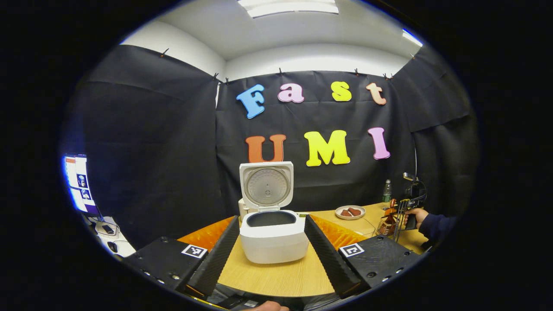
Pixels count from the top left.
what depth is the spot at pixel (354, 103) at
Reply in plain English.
Its depth is about 947 millimetres.
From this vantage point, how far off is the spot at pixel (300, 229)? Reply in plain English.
It's roughly 332 millimetres from the lens.
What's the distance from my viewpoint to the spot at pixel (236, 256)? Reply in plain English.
Its depth is about 369 millimetres.
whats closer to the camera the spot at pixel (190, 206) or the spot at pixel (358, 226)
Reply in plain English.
The spot at pixel (358, 226).
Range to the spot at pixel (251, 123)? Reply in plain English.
Around 1075 millimetres.
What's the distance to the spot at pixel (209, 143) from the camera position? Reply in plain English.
Close to 977 millimetres.
